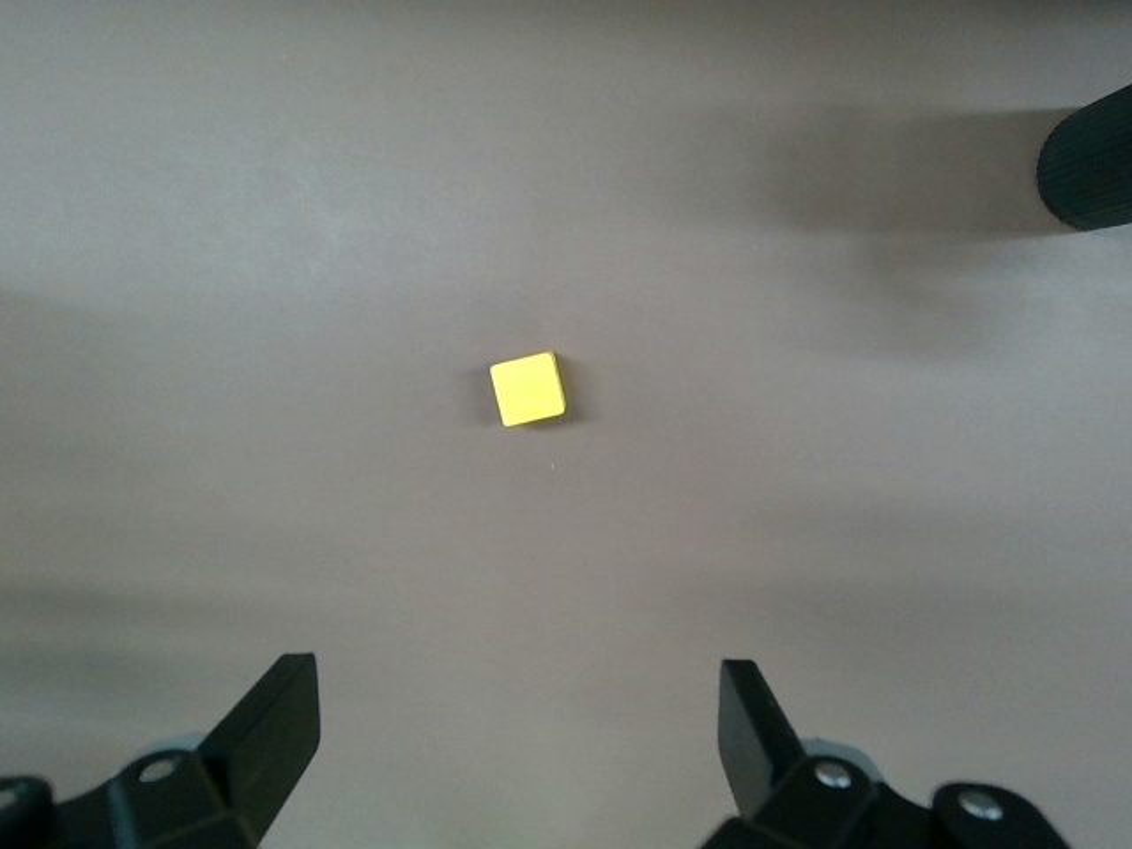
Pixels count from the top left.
the yellow block seen at <527, 384> measured width	5.0 centimeters
